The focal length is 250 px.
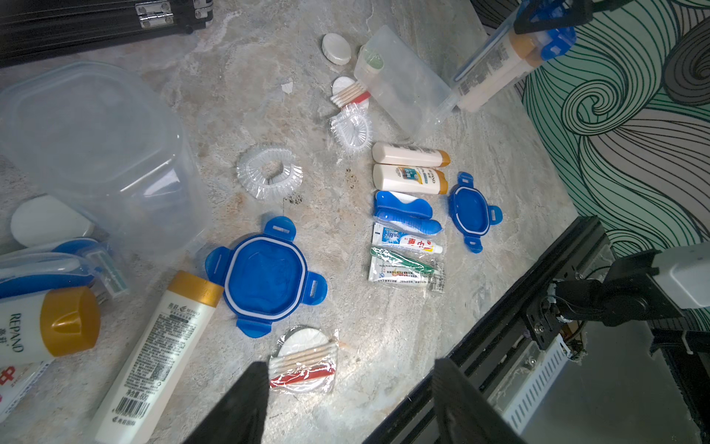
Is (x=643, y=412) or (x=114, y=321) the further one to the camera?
(x=643, y=412)

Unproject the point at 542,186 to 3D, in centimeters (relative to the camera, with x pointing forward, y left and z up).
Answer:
(54.7, -42.5, 8.2)

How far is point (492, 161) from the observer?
487mm

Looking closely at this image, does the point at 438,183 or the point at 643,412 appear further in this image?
the point at 643,412

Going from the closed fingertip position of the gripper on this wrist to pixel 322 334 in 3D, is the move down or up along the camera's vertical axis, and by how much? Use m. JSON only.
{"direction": "down", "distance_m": 0.060}

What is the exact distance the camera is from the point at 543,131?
64.6 centimetres

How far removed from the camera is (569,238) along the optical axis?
0.543m

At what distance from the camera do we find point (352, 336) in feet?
0.947

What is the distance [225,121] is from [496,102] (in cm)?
55.2

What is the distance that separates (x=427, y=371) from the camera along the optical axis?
12.58 inches

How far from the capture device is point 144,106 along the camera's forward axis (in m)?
0.130

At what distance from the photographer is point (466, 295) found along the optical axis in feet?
1.238

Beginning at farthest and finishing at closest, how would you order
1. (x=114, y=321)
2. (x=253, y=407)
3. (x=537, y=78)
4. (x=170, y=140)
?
(x=537, y=78) > (x=114, y=321) > (x=170, y=140) > (x=253, y=407)

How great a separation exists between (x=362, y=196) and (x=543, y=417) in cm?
42.2

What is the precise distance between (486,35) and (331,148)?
0.562 meters

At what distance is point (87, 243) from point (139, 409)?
129mm

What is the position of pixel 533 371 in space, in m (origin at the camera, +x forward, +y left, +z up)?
(0.389, -0.288, -0.213)

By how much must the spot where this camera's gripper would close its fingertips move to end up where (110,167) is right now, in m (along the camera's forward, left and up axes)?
(0.023, 0.114, 0.077)

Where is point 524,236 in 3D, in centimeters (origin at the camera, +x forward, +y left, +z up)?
(47.4, -33.4, -1.9)

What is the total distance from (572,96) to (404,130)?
0.487 meters

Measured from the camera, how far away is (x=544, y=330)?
1.339 ft

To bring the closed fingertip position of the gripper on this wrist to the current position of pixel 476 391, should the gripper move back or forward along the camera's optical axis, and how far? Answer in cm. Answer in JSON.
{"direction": "back", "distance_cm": 2.1}

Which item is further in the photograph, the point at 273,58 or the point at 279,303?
the point at 273,58

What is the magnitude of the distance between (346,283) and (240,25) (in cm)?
33.8

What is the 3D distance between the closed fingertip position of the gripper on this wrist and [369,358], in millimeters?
220

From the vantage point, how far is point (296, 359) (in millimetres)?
255

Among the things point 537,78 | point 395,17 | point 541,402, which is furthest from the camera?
point 537,78
